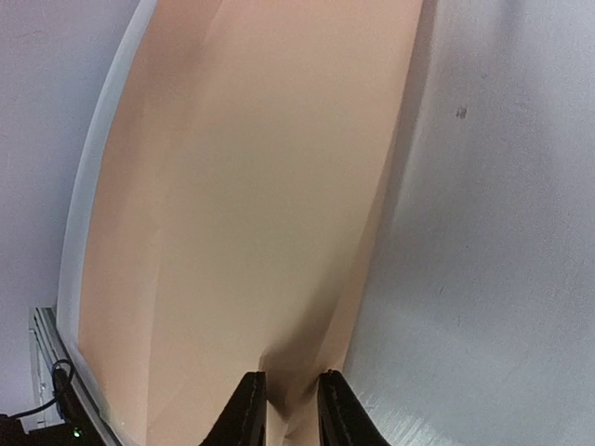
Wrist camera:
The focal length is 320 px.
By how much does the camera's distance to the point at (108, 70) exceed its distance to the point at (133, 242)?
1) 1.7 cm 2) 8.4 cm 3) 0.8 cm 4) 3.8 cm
2
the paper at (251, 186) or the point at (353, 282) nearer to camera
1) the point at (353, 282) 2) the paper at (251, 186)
1
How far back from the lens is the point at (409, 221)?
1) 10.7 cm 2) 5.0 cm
1
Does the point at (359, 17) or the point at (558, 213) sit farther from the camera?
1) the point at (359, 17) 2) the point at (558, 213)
1
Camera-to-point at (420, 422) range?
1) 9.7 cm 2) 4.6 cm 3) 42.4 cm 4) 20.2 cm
1
